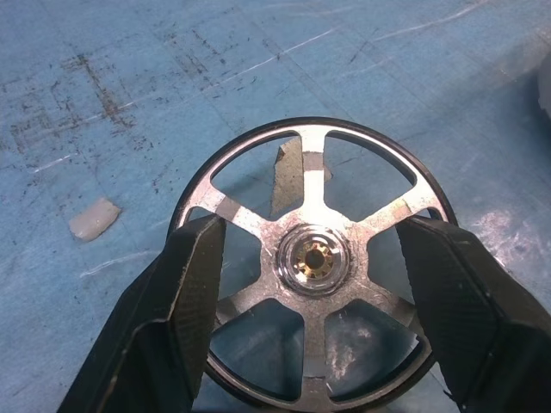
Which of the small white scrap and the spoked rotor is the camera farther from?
That's the small white scrap.
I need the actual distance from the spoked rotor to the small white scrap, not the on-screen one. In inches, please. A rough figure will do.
Approximately 3 inches.
